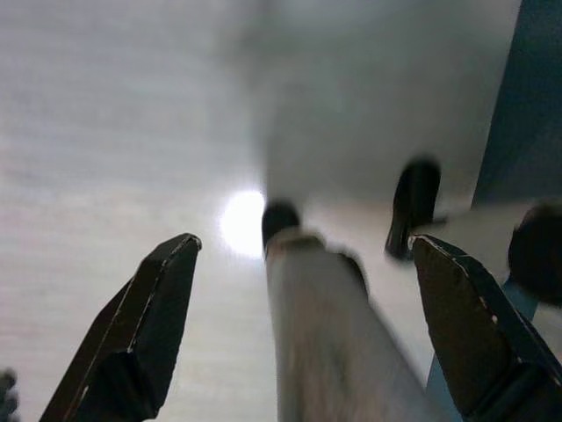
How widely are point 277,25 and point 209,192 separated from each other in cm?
27.5

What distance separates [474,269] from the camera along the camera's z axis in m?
0.09

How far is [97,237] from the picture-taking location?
58.9 cm

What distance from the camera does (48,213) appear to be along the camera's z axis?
57.6 cm

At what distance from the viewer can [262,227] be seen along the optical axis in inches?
23.75

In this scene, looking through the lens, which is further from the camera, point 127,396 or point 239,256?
point 239,256

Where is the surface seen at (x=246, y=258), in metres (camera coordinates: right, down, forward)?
(-0.066, 0.086, 0.630)

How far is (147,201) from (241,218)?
15.6 centimetres

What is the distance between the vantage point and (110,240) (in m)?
0.59

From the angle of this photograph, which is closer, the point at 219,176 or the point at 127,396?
the point at 127,396

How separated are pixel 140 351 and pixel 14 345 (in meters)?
0.76

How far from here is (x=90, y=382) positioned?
62 millimetres

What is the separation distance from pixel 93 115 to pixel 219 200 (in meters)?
0.23

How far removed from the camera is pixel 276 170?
58.7 cm

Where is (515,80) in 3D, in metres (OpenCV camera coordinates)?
(0.363, -0.203, 0.561)

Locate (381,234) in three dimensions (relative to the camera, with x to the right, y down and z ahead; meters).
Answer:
(0.164, 0.041, 0.602)

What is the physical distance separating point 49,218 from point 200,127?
0.941 feet

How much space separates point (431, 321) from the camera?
0.10 metres

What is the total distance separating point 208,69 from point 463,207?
47.1cm

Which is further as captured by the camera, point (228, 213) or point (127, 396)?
point (228, 213)

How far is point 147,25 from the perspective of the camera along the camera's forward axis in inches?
20.75
